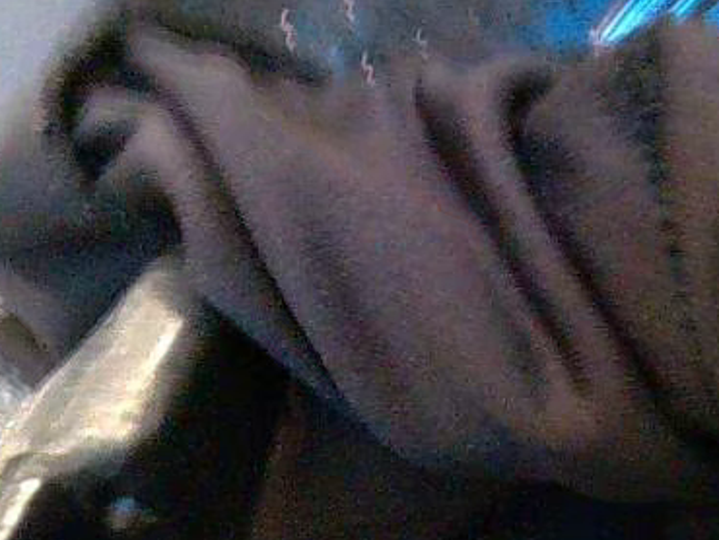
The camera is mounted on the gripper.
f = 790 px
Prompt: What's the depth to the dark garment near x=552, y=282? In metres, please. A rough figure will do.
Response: That's 0.06 m.

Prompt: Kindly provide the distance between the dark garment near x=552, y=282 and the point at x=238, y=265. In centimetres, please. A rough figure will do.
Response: Looks like 3 cm.

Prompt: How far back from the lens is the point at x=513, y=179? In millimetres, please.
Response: Roughly 68 mm.

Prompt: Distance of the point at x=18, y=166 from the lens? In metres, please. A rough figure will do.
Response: About 0.09 m.

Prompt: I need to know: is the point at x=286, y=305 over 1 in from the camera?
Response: yes

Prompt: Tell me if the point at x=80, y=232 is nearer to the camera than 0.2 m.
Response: yes

